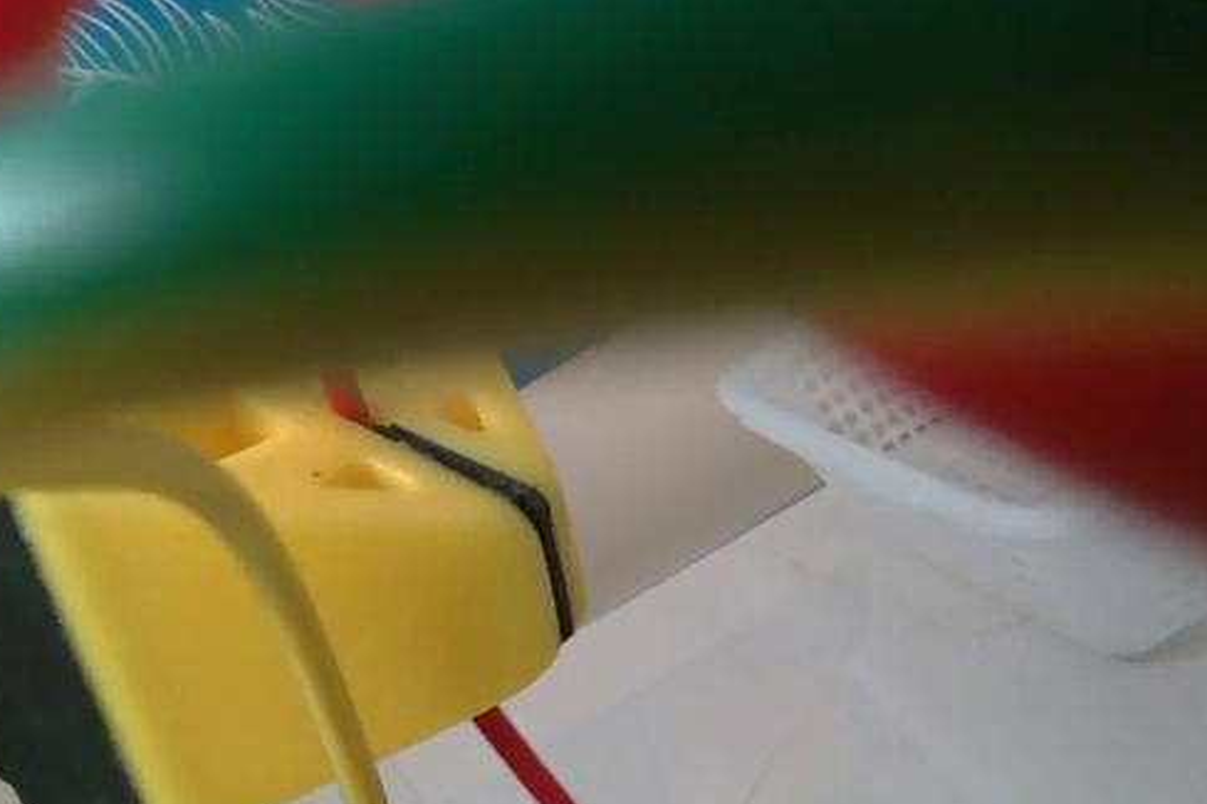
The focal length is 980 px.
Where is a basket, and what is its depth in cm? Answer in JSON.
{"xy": [1116, 582], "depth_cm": 33.4}
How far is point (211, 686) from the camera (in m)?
0.074
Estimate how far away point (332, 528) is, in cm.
7.0
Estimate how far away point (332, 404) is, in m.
0.083
